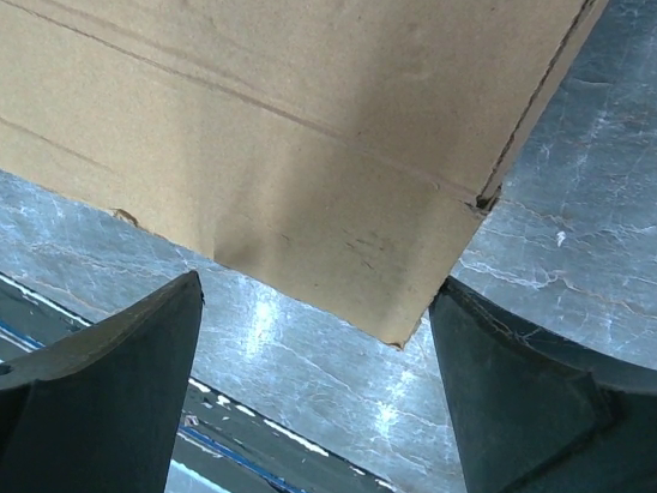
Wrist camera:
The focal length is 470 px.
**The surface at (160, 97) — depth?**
Looks like 11.9cm.

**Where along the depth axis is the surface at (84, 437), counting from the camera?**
I'd estimate 7.5cm.

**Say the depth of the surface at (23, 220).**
Approximately 30.1cm.

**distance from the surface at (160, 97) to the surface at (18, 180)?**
That's roughly 22.1cm.

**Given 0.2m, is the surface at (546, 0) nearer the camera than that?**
yes

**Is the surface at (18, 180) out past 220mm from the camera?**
yes

